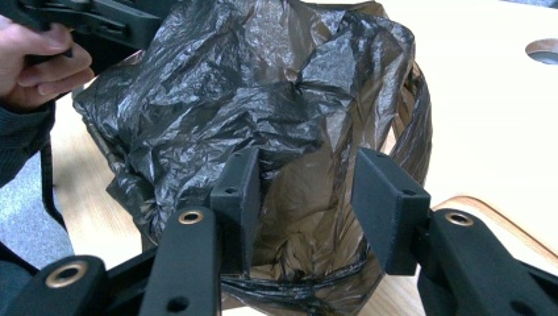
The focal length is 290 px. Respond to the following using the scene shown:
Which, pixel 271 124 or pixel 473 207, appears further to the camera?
pixel 473 207

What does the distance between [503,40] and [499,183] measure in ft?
0.699

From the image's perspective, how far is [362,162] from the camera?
0.308 ft

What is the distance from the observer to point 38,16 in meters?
0.172

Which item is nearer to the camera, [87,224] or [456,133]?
[456,133]

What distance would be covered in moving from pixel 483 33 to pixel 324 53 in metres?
0.348

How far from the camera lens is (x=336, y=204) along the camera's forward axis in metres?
0.125

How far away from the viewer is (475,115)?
0.939 ft

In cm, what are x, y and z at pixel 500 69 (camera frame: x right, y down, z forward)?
(24.7, -9.8, 31.6)

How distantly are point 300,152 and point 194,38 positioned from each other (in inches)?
3.79

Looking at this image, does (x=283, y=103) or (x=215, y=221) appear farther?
(x=283, y=103)

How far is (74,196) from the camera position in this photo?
344 millimetres

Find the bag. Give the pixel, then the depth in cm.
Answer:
[263,99], 13.3 cm

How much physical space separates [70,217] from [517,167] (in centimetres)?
45.5

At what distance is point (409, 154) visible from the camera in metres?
0.141

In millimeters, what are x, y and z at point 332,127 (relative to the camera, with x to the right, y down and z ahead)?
(23, -13, 125)

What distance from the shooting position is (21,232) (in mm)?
1167

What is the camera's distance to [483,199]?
0.231 meters
